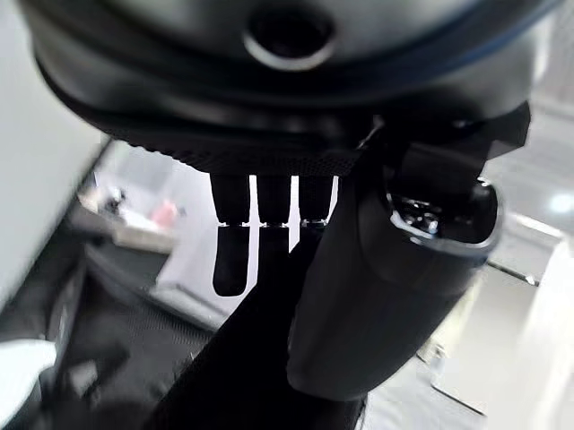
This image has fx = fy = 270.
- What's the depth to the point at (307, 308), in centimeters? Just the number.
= 8.6
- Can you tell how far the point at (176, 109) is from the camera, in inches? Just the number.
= 2.4
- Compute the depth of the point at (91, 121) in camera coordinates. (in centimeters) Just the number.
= 6.3
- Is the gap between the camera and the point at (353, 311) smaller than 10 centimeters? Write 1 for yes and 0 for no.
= 1
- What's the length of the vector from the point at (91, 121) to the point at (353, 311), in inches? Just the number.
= 3.1
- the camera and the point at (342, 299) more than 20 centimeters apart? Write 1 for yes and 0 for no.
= 0
